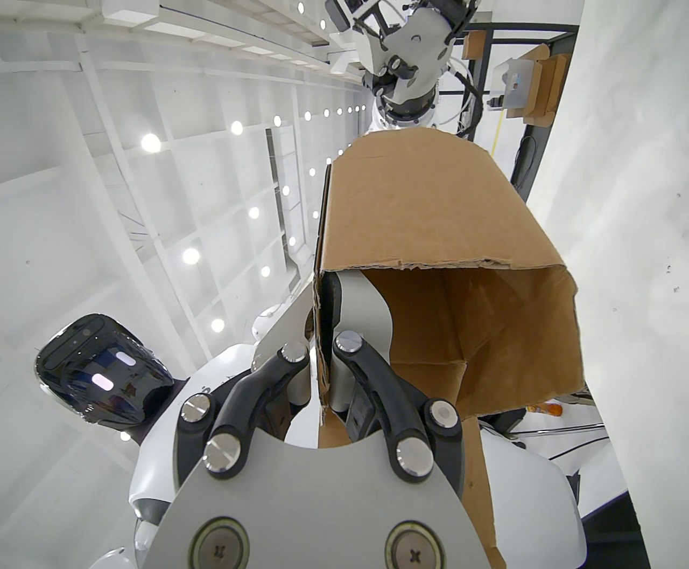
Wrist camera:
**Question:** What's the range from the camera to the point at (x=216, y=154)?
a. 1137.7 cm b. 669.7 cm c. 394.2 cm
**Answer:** c

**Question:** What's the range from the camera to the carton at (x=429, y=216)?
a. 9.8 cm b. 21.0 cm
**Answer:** a

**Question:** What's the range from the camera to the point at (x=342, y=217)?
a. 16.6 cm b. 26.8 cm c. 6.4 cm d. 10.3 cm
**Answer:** d

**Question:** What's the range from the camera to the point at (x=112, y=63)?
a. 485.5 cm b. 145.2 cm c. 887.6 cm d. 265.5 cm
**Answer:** d

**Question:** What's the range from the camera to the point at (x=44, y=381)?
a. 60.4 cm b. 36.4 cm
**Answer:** b

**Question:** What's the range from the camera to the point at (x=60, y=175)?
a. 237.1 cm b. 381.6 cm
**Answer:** a

